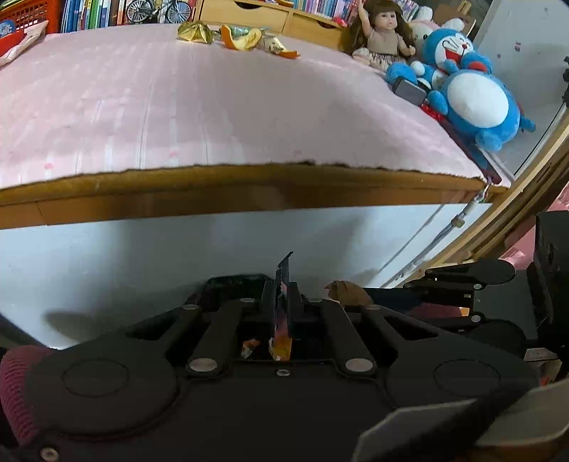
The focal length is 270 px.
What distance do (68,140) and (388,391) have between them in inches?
8.54

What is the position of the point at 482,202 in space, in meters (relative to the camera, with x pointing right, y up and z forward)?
(0.399, 0.043, 0.419)

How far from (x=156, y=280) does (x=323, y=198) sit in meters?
0.240

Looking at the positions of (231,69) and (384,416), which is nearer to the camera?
(384,416)

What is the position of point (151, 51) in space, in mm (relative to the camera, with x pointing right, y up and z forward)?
(-182, 239, 276)

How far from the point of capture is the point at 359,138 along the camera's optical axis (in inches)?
9.62

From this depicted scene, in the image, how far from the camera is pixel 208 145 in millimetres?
169

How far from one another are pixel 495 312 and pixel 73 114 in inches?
13.85

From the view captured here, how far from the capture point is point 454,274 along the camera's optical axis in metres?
0.190

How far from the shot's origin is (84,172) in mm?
128

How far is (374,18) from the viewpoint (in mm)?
540

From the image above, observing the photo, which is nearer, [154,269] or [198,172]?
[198,172]

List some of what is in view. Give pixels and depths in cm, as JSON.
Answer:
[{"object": "gold foil wrapper", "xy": [197, 32], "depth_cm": 33.5}, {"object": "pink-clothed wooden tabletop", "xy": [142, 106], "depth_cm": 18.0}]

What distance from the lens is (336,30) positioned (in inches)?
25.13

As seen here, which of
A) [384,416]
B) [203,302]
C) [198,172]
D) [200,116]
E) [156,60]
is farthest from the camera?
[203,302]

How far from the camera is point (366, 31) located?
0.584 meters

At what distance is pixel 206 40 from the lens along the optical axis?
13.51 inches

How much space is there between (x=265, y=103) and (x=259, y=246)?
177 millimetres
